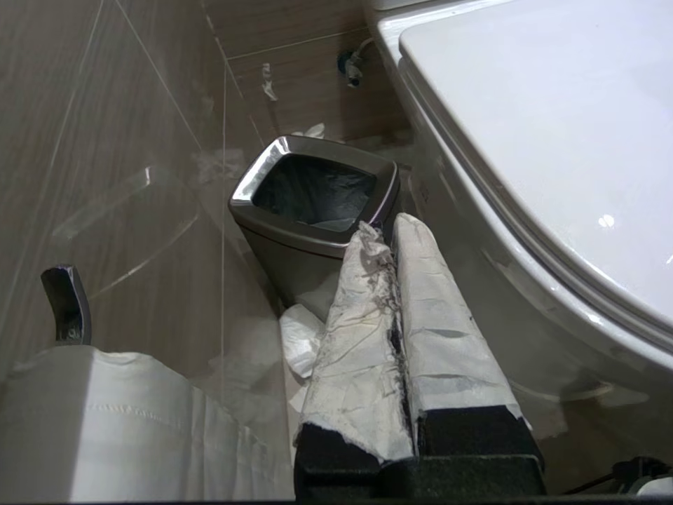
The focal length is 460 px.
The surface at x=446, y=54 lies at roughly 0.520 m from the camera.
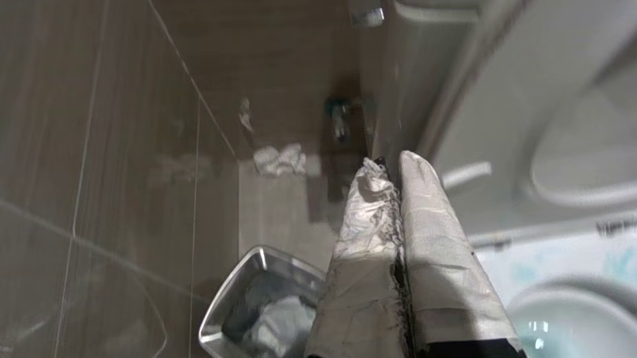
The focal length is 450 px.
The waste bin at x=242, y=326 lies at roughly 0.695 m from the camera.
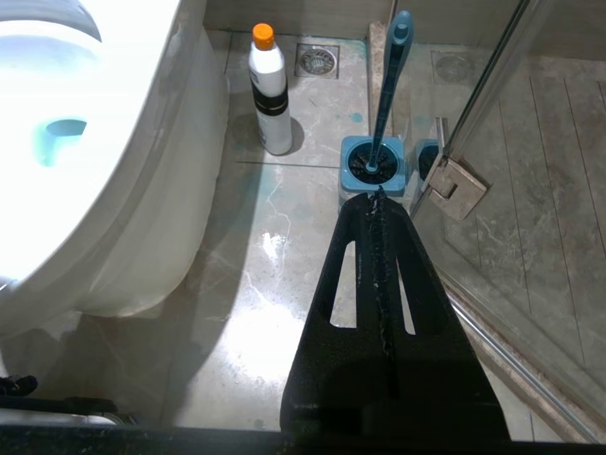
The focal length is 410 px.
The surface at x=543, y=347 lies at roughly 0.498 m from the camera.
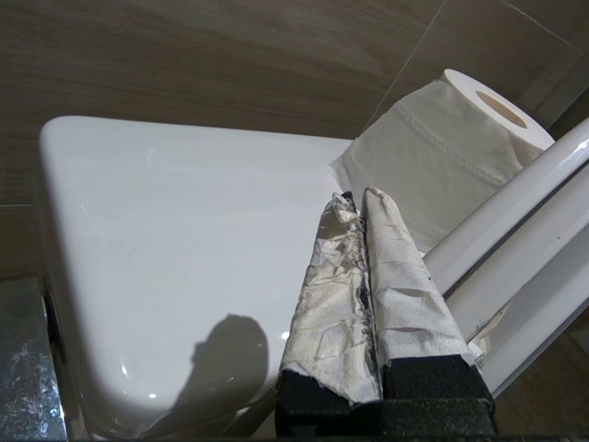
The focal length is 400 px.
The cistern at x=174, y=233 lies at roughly 0.205 m from the camera.
